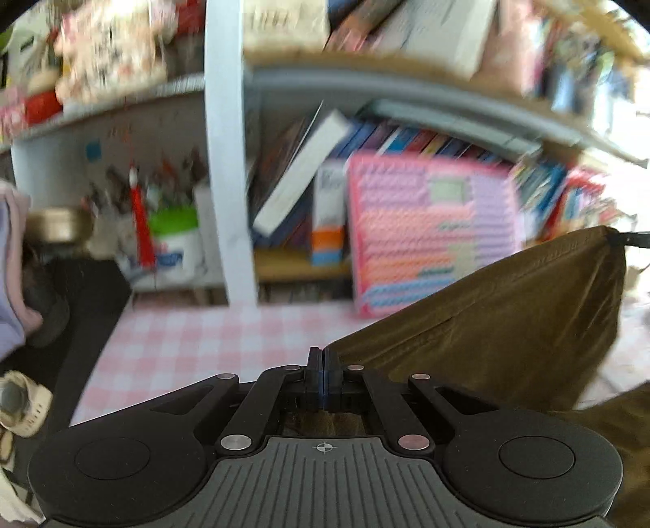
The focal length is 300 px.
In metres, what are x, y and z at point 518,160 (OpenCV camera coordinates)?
(0.344, -0.216, 0.436)

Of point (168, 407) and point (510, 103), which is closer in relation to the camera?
point (168, 407)

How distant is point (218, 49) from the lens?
0.236 metres

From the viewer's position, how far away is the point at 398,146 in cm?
41.0

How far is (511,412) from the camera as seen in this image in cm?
6.4

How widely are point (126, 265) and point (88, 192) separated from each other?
0.731 feet

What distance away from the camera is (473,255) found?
43.9 centimetres

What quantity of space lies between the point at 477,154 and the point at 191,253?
481 millimetres

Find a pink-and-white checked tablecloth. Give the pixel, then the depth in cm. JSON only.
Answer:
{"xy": [183, 345], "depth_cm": 33.2}

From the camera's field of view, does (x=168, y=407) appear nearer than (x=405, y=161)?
Yes

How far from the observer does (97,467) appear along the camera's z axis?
0.136 feet

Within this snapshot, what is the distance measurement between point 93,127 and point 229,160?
46.1 cm

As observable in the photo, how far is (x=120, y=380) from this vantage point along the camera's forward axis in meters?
0.273

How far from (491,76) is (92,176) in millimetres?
751

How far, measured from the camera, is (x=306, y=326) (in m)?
0.375

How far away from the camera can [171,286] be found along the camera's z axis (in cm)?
43.2

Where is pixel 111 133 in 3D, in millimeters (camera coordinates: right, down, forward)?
(-451, -310, 467)

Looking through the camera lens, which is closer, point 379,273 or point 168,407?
point 168,407
